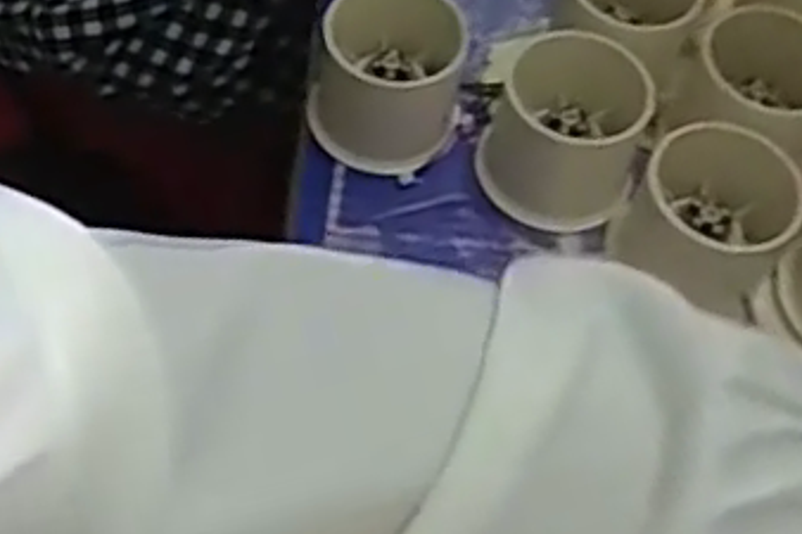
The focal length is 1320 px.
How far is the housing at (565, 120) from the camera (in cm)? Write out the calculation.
Opposite edges: (603, 35), (527, 229)
Actual size ≈ 7.5 cm
Size in pixels = √((603 − 527)² + (229 − 35)²) = 208 px
Depth = focal length × actual size ÷ size in pixels = 1320 × 7.5 ÷ 208 = 47.6 cm
